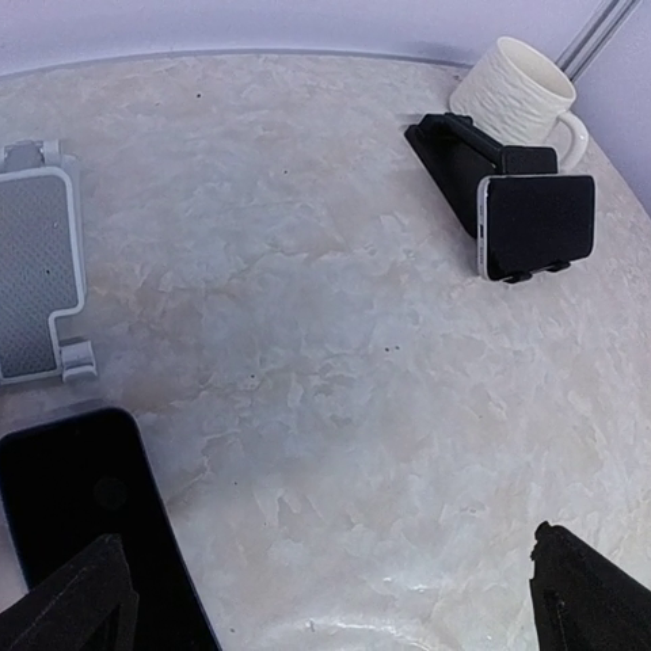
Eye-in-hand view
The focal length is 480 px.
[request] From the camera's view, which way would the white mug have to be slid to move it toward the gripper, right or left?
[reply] left
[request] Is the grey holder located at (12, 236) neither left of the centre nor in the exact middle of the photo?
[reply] no
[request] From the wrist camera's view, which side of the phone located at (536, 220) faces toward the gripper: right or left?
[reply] left
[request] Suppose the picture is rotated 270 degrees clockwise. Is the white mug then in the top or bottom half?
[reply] top
